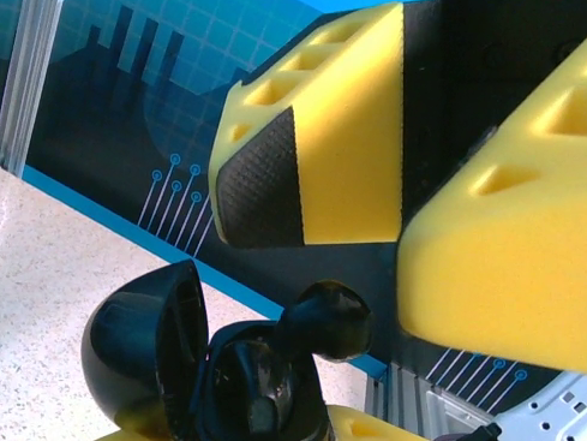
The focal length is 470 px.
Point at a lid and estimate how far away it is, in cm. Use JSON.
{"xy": [145, 338], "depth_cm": 7.1}
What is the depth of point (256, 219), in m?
0.089
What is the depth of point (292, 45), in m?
0.113
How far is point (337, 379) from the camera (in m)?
0.650
